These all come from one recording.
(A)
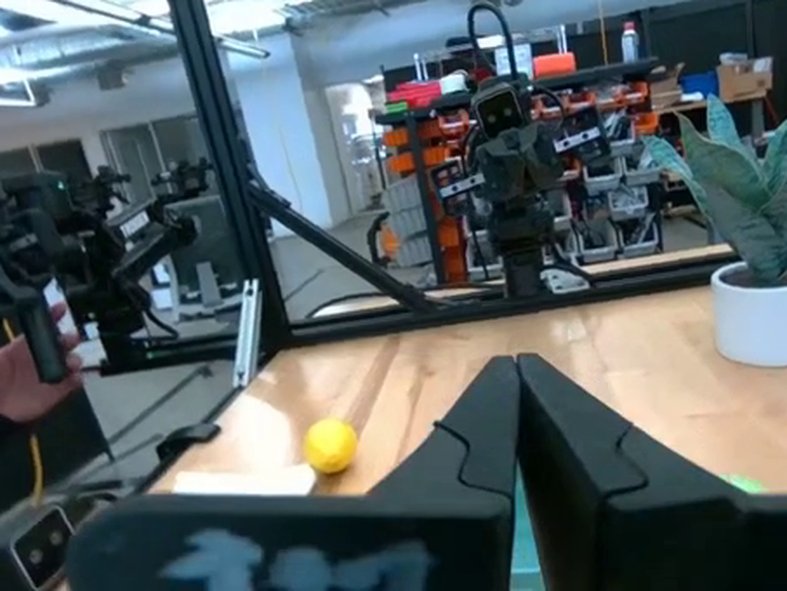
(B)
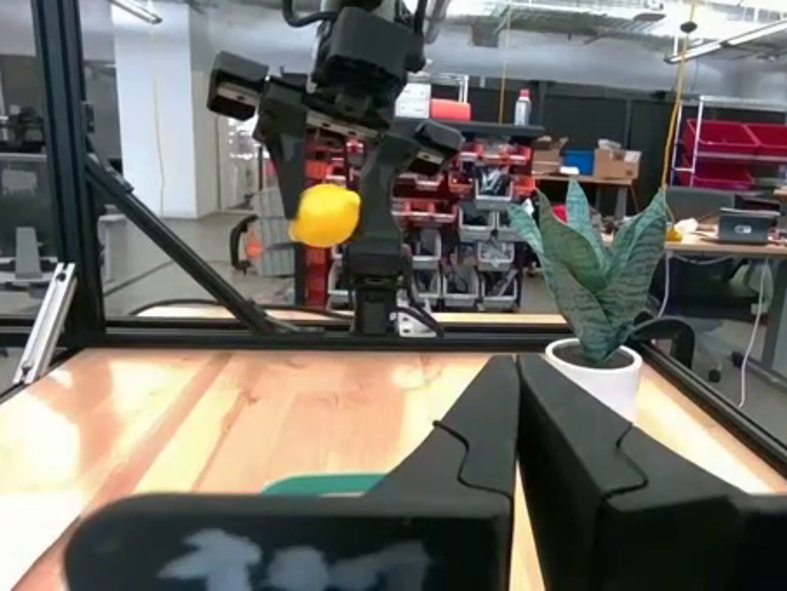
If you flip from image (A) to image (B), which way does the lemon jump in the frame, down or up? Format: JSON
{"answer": "up"}

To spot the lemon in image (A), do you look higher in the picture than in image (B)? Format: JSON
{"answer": "no"}

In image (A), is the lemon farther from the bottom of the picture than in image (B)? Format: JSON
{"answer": "no"}

